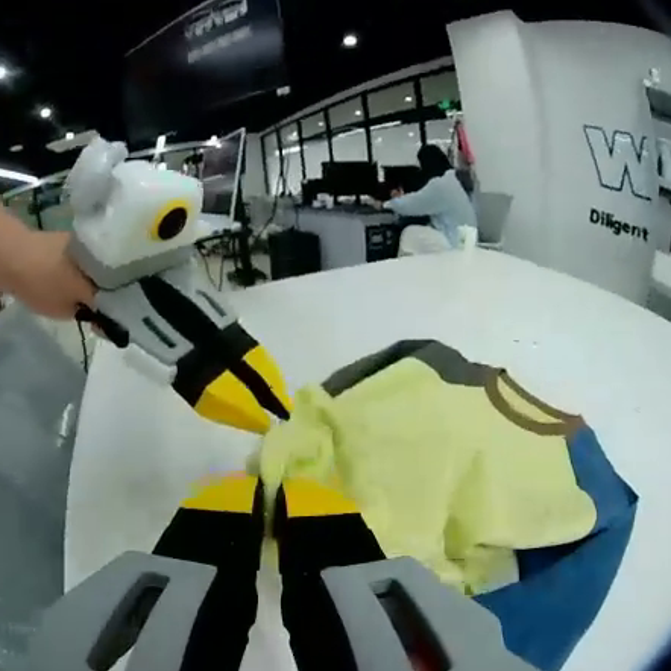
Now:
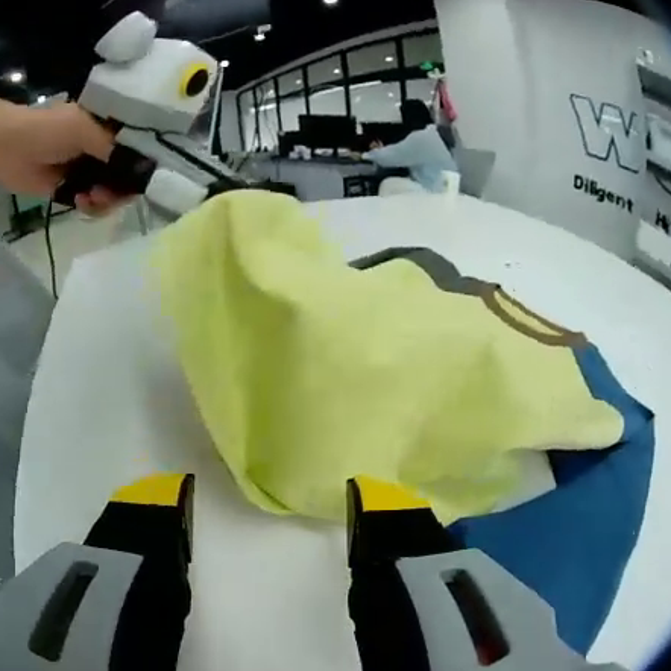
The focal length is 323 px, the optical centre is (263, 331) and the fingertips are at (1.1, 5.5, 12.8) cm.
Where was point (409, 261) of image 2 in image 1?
[415, 359]
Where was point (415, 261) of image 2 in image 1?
[421, 358]
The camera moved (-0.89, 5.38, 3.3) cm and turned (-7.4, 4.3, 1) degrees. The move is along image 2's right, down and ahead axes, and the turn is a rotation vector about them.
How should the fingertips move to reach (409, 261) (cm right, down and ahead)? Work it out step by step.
Match in image 1: (415, 359)
Lens distortion: too large to triangulate
Depth ≈ 29.1 cm
Right of the camera ≈ 14.4 cm
Down from the camera ≈ -6.9 cm
Offset = (right, down, depth) - fingertips = (14.4, -6.9, 29.1) - (1.1, 5.5, 12.8) = (13.3, -12.4, 16.3) cm
Between the fingers? no
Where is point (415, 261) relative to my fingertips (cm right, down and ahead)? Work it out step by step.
Match in image 1: (421, 358)
Lens distortion: too large to triangulate
Depth ≈ 29.6 cm
Right of the camera ≈ 15.3 cm
Down from the camera ≈ -7.1 cm
Offset = (right, down, depth) - fingertips = (15.3, -7.1, 29.6) - (1.1, 5.5, 12.8) = (14.2, -12.6, 16.8) cm
Between the fingers? no
